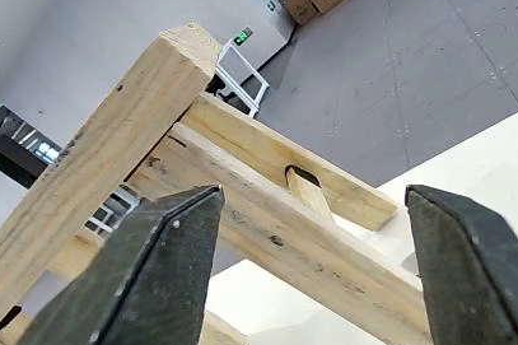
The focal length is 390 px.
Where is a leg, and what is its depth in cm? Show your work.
Position in the image: (82, 175)
Edges: (25, 195), (73, 235)
Apparent span = sqrt((73 - 25)**2 + (235 - 195)**2) = 62 px
Actual span ~ 2.8 cm
Distance from the camera = focal length * actual span / apparent span = 390 * 2.8 / 62 = 17.6 cm
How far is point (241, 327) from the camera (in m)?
0.45
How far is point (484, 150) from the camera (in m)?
0.37
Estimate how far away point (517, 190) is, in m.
0.31
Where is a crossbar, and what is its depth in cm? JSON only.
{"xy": [298, 239], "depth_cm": 19.1}
